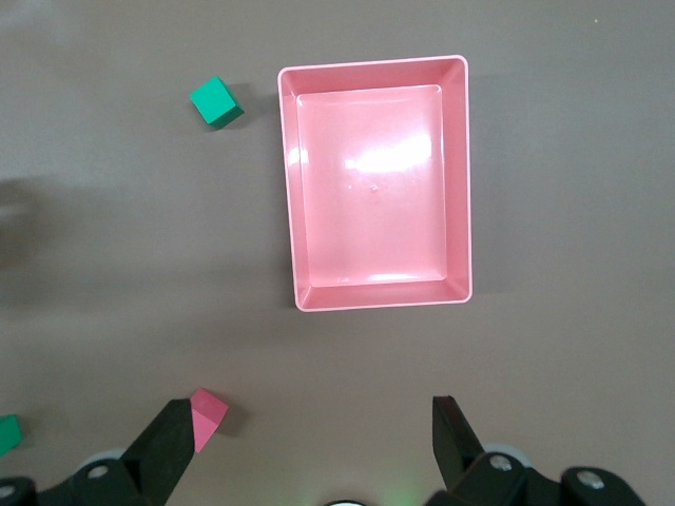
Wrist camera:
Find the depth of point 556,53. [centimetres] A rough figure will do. roughly 59 centimetres
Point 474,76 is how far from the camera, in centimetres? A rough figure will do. roughly 59 centimetres
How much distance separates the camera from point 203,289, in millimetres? roughly 658 millimetres
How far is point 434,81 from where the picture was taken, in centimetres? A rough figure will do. roughly 58 centimetres
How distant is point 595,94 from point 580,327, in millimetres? roughly 358 millimetres
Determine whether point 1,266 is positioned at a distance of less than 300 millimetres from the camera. no
